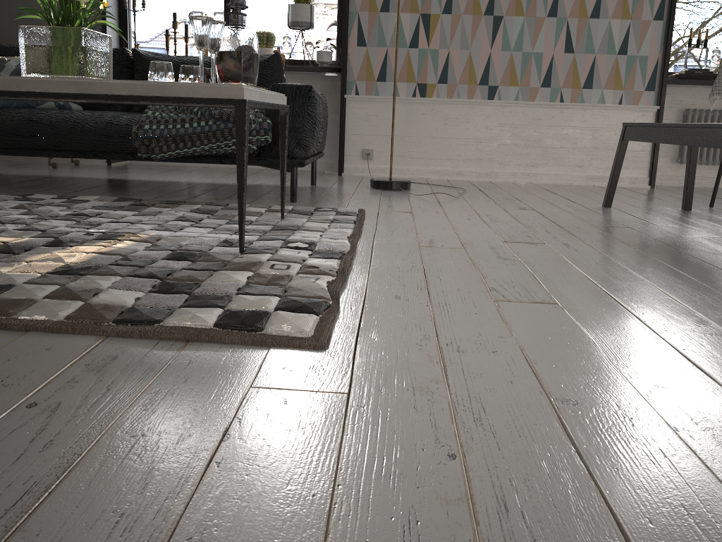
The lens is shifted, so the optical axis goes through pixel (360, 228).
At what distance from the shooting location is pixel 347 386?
1005 millimetres

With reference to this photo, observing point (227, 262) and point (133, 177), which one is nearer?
point (227, 262)

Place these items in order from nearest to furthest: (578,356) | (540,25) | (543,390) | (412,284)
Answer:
1. (543,390)
2. (578,356)
3. (412,284)
4. (540,25)

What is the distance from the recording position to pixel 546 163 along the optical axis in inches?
183

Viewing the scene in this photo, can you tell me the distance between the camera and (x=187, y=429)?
85 cm

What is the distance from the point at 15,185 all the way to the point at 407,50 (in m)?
2.73

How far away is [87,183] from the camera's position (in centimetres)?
357

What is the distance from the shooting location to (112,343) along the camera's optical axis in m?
1.15

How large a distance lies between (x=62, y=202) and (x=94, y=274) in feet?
4.54

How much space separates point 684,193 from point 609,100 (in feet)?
4.63

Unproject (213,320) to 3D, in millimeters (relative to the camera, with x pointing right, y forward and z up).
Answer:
(-290, 1224, -181)

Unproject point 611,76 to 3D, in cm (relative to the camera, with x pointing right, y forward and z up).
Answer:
(182, 453, 110)

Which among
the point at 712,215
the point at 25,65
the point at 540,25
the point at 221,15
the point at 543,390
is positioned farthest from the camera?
the point at 221,15

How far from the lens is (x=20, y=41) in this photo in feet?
6.68

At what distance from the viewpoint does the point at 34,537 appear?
0.62 metres

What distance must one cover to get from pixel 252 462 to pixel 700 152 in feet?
16.3

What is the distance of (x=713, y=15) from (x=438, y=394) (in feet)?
29.6

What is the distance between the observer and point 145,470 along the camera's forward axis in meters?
0.74

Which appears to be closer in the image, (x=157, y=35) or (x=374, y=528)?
(x=374, y=528)

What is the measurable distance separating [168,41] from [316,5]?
3142cm

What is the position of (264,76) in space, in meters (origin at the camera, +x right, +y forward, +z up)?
(-0.56, 3.59, 0.87)

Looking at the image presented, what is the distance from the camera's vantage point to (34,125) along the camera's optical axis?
3.09 meters

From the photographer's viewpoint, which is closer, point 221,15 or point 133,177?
point 133,177
